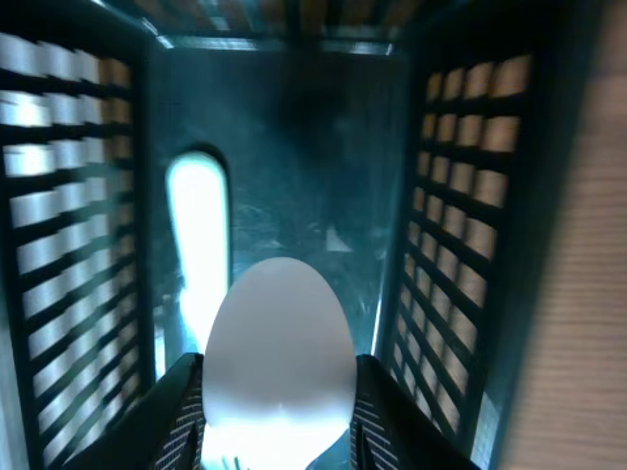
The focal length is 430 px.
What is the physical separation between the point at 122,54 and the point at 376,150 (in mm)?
96

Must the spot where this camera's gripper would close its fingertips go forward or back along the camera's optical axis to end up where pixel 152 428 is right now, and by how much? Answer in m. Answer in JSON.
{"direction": "back", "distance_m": 0.030}

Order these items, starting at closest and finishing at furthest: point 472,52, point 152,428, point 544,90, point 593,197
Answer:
point 152,428 → point 544,90 → point 472,52 → point 593,197

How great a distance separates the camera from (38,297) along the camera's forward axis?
10.5 cm

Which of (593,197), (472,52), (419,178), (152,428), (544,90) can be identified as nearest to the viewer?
(152,428)

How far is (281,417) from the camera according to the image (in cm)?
9.2

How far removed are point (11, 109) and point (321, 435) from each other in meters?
0.103

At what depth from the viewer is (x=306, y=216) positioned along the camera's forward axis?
169 millimetres

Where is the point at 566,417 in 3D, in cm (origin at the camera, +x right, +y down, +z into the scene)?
(11.5, 8.3, 20.4)

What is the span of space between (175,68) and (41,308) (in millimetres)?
96

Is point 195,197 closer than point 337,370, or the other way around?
point 337,370

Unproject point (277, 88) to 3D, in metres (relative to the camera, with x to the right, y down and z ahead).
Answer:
(-0.014, -0.054, 0.156)

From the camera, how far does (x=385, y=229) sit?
0.171 m

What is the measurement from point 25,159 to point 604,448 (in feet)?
0.856

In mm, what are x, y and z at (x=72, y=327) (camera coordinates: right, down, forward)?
(-73, 28, 122)

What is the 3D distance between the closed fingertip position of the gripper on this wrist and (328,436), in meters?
0.017

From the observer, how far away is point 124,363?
0.521 feet

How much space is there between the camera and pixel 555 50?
3.36 inches

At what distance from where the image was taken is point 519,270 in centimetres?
9.9

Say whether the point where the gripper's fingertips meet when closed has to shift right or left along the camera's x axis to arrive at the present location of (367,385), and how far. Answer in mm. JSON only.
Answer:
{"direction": "right", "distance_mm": 19}

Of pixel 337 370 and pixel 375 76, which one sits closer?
pixel 337 370

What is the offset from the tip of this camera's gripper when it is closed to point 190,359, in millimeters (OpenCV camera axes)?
(-18, -7, -4)

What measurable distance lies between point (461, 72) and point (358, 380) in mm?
88

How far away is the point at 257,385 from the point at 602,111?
16.2 centimetres

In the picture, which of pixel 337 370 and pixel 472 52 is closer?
pixel 337 370

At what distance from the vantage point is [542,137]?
3.49 inches

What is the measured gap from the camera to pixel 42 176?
0.103 meters
